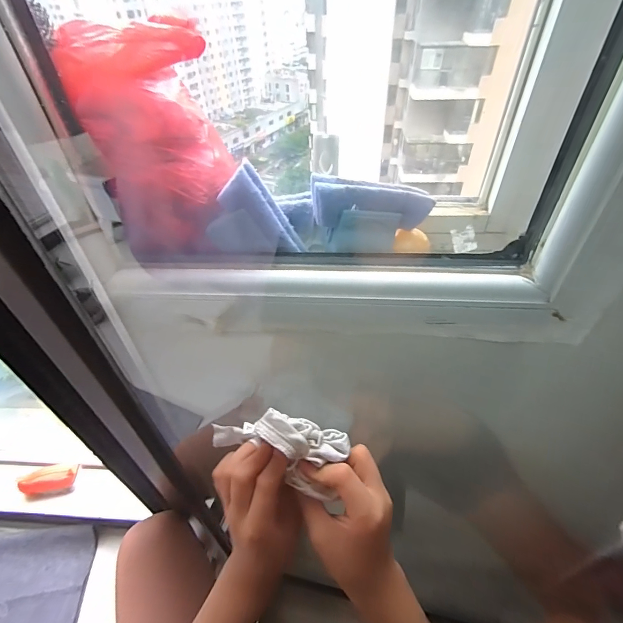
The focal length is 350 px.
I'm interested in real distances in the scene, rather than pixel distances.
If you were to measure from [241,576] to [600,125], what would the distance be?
1.425 feet

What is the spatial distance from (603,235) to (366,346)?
206 mm

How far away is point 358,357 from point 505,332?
0.454ft

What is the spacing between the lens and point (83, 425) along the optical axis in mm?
446

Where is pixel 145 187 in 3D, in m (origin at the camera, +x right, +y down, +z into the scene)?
(-0.165, -0.123, 0.352)

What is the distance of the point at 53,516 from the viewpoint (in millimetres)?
886

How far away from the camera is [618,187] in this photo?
237mm

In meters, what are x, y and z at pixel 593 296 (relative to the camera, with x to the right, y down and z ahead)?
(0.234, -0.012, 0.293)

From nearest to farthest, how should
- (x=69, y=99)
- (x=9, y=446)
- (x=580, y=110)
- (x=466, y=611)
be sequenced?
(x=580, y=110) < (x=69, y=99) < (x=466, y=611) < (x=9, y=446)

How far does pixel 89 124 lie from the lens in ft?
0.949

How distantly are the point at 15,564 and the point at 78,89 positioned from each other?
107.0 centimetres

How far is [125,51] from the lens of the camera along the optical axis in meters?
0.251

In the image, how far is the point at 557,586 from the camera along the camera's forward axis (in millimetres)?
662

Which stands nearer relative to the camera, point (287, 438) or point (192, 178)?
point (287, 438)

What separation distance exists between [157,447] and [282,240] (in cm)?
26.3

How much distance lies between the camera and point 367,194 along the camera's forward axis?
32.8 cm

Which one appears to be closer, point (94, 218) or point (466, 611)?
point (94, 218)

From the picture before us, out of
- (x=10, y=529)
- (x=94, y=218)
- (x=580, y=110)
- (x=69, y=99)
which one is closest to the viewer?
(x=580, y=110)

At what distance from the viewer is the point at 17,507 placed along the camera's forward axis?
868 millimetres

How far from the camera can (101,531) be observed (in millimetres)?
862

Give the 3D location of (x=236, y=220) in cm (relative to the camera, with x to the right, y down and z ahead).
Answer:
(-7.3, -8.8, 34.1)

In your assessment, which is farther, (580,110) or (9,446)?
(9,446)
